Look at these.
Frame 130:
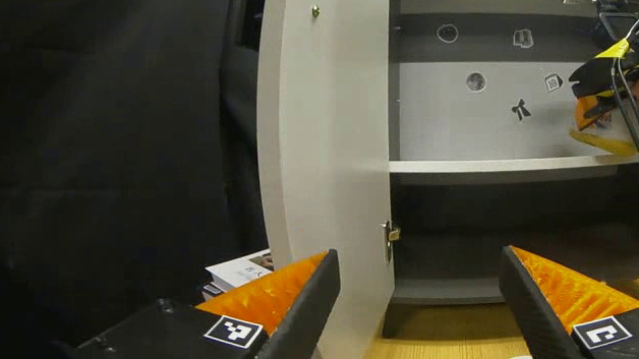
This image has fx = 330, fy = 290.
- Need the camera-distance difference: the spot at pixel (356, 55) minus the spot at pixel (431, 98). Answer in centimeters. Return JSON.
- {"answer_cm": -33.3}
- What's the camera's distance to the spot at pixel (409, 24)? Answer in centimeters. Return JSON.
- {"answer_cm": 56.9}
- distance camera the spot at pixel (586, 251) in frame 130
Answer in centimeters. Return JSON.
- {"answer_cm": 37.8}
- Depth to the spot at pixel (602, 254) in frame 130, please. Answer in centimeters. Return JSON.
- {"answer_cm": 35.2}
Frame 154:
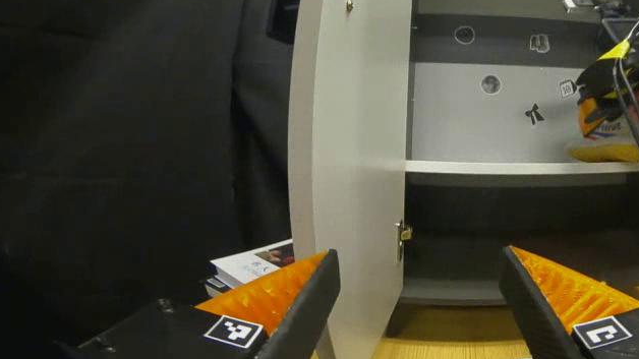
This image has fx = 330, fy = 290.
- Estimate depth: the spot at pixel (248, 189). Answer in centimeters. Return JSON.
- {"answer_cm": 100.7}
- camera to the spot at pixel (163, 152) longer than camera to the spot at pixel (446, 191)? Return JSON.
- {"answer": true}
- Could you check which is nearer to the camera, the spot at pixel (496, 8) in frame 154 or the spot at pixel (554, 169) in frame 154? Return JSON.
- {"answer": "spot at pixel (554, 169) in frame 154"}
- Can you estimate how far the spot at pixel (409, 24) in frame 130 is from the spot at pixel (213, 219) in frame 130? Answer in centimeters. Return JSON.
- {"answer_cm": 77.7}
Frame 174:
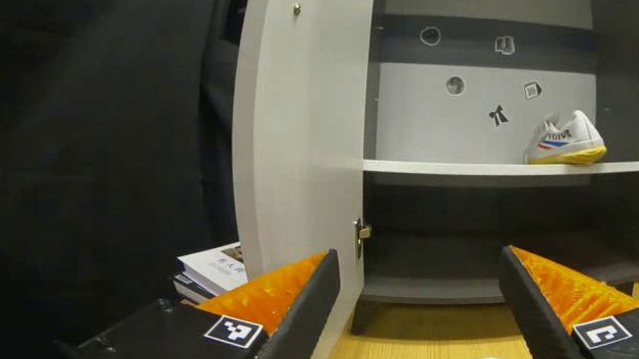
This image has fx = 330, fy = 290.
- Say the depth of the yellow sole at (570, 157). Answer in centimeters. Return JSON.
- {"answer_cm": 30.7}
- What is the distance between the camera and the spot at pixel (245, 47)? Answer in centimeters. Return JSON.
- {"answer_cm": 15.8}
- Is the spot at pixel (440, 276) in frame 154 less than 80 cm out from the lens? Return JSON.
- {"answer": true}
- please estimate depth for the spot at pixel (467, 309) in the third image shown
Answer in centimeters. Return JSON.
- {"answer_cm": 49.6}
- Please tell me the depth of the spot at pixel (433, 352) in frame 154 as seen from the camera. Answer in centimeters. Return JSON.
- {"answer_cm": 40.3}
